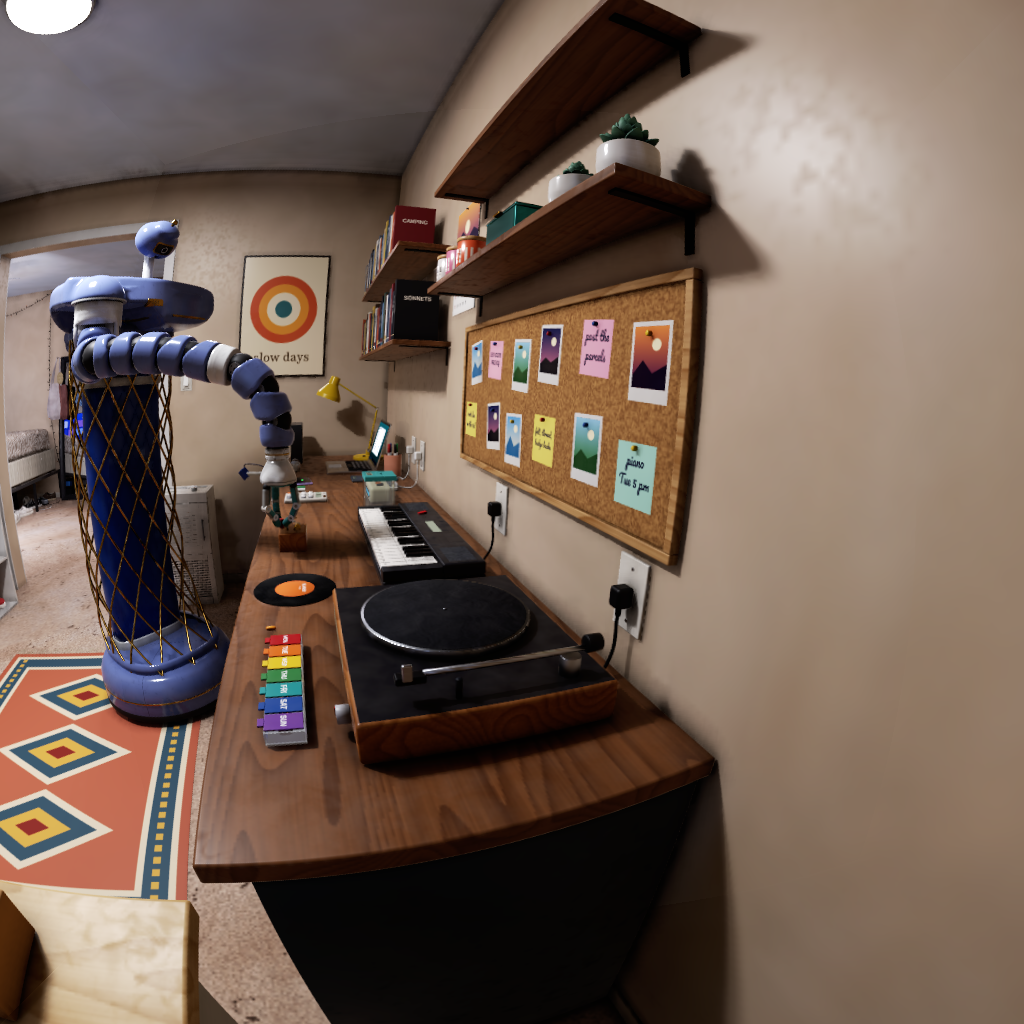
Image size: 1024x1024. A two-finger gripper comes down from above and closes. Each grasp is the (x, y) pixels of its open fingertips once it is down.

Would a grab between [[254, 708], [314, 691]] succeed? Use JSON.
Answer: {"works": true}

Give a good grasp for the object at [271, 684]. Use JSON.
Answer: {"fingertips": [[256, 688], [310, 685]]}

